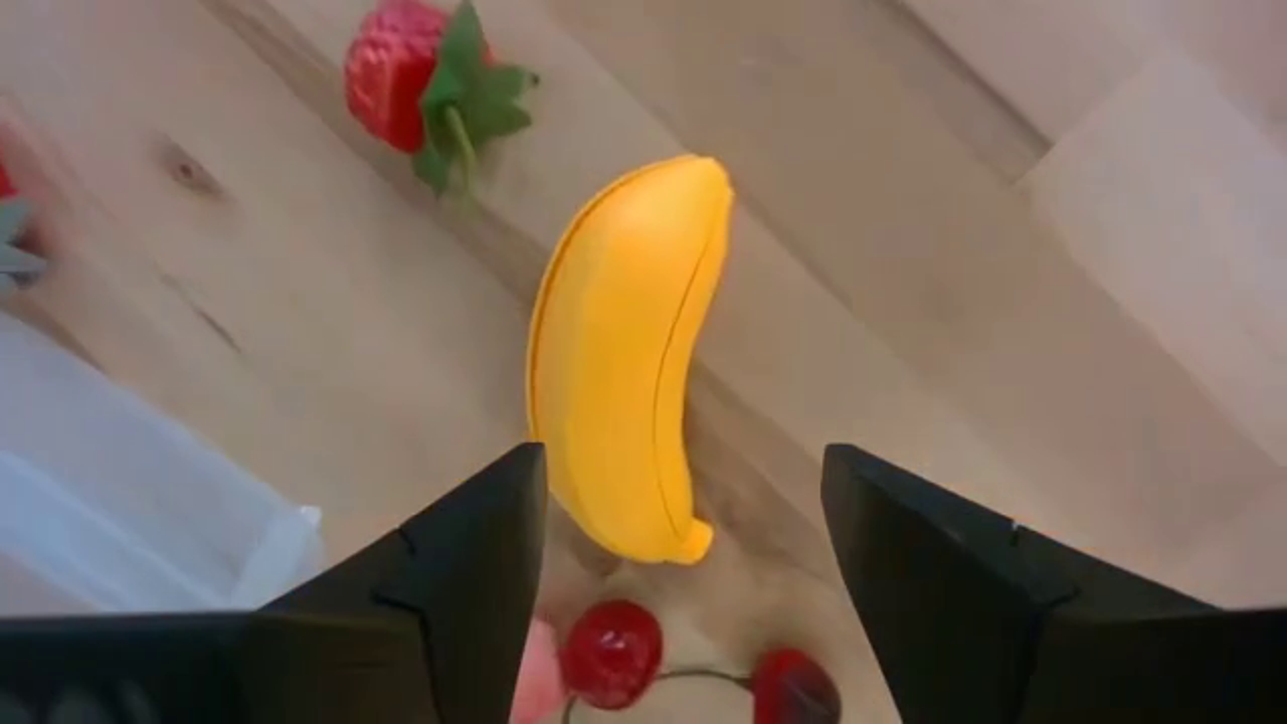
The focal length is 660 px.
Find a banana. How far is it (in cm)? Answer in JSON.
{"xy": [632, 274], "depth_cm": 13.0}
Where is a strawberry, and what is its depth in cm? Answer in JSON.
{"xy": [431, 93], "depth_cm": 13.2}
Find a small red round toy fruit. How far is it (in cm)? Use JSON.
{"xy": [610, 656], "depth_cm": 16.2}
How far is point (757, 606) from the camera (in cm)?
17.4
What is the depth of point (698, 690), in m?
0.181
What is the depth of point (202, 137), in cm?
16.7
